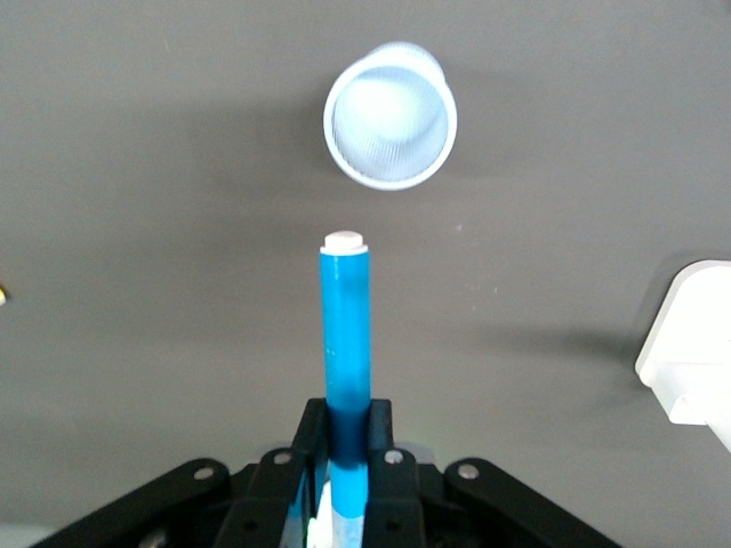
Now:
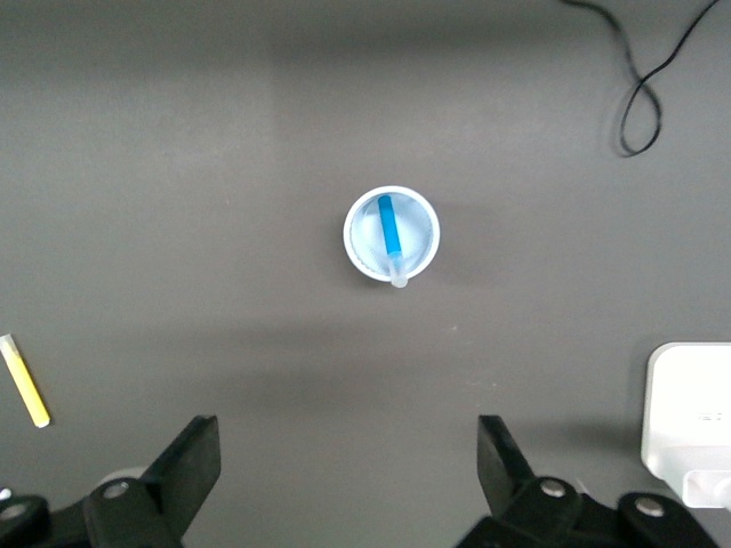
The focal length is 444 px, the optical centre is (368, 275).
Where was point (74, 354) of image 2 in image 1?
[14, 233]
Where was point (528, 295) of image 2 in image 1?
[554, 196]
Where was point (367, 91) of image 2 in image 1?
out of view
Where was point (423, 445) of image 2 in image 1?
[410, 343]
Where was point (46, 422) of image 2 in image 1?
[4, 301]
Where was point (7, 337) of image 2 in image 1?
out of view
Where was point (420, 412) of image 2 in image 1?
[411, 312]
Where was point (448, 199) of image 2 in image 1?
[472, 62]
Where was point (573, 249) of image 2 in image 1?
[625, 143]
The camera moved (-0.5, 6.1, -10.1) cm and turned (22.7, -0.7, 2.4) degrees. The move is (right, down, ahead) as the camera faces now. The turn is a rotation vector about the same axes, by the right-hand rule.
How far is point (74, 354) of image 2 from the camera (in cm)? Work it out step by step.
Same point in image 1: (14, 233)
Lens distortion: small
With the camera's turn undone = (14, 233) rotated by (-22.7, 0.7, -2.4) degrees = (8, 429)
Shift in y = 429 - 354 = 75 px
Pixels from centre = 429 - 275 = 154 px
Depth = (focal length * move down - pixels from centre * move ahead) / shift = (444 * 6.1 - 154 * (-10.1)) / 75 = (2708.4 - (-1555.4)) / 75 = 4263.8 / 75 = 56.9 cm
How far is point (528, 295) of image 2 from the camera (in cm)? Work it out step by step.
Same point in image 1: (554, 196)
Lens distortion: small
With the camera's turn undone = (554, 196) rotated by (-22.7, 0.7, -2.4) degrees = (562, 366)
Shift in y = 366 - 295 = 71 px
Pixels from centre = 366 - 275 = 91 px
Depth = (focal length * move down - pixels from centre * move ahead) / shift = (444 * 6.1 - 91 * (-10.1)) / 71 = (2708.4 - (-919.1)) / 71 = 3627.5 / 71 = 51.1 cm
